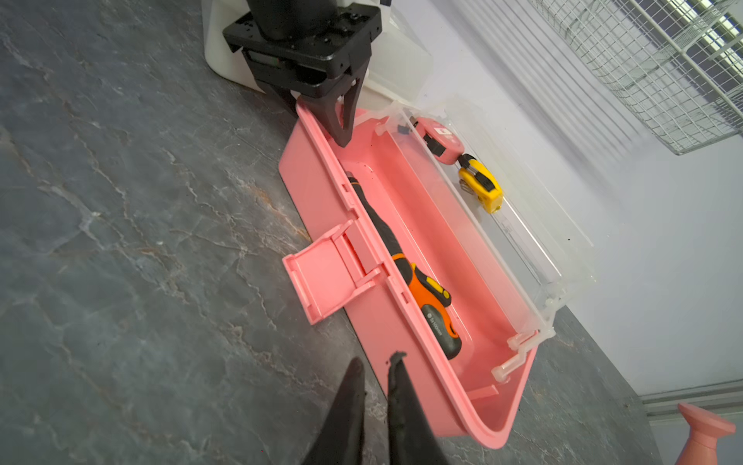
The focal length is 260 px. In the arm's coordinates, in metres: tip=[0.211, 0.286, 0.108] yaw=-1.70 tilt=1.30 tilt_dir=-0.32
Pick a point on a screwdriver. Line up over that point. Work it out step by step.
Screwdriver: at (432, 297)
Spot straight below the gripper: (280, 423)
Error right in the picture ≈ 0.106 m
Error up in the picture ≈ 0.097 m
Picture right, in the arm's axes = (cos(yaw), sin(yaw)) = (cos(-1.70), sin(-1.70)) = (-0.129, -0.992)
Picture up, in the arm's axes = (-sin(yaw), cos(yaw)) = (0.992, -0.129)
Move = error right × picture right + error up × picture up = 0.106 × (-0.129, -0.992) + 0.097 × (0.992, -0.129) = (0.083, -0.118) m
New position = tip + move = (0.211, 0.286) + (0.083, -0.118) = (0.294, 0.168) m
Length of the move = √(0.083² + (-0.118)²) = 0.144 m
Lined up to begin with (within 0.02 m)? 0.144 ≥ 0.02, so no
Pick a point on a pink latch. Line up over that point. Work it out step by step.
Pink latch: at (334, 270)
Spot straight below the gripper: (280, 423)
Error right in the picture ≈ 0.005 m
Error up in the picture ≈ 0.082 m
Picture right, in the arm's axes = (cos(yaw), sin(yaw)) = (cos(-1.70), sin(-1.70)) = (-0.129, -0.992)
Picture up, in the arm's axes = (-sin(yaw), cos(yaw)) = (0.992, -0.129)
Move = error right × picture right + error up × picture up = 0.005 × (-0.129, -0.992) + 0.082 × (0.992, -0.129) = (0.081, -0.016) m
New position = tip + move = (0.211, 0.286) + (0.081, -0.016) = (0.292, 0.270) m
Length of the move = √(0.081² + (-0.016)²) = 0.083 m
Lined up to begin with (within 0.02 m)? 0.083 ≥ 0.02, so no
